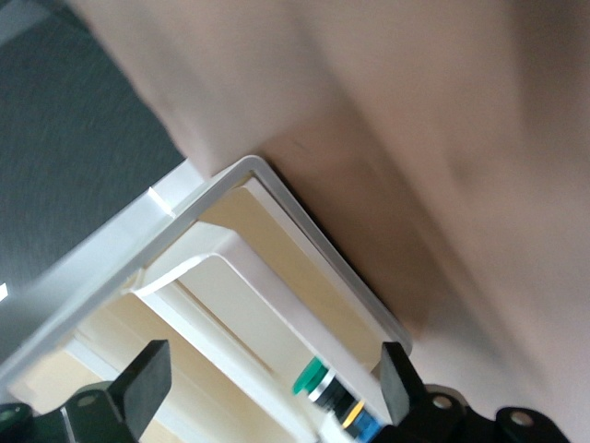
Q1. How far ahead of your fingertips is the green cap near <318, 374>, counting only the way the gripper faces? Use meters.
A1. 0.192 meters

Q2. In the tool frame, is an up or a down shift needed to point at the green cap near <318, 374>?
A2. Down

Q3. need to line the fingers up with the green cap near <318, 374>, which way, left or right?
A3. Right

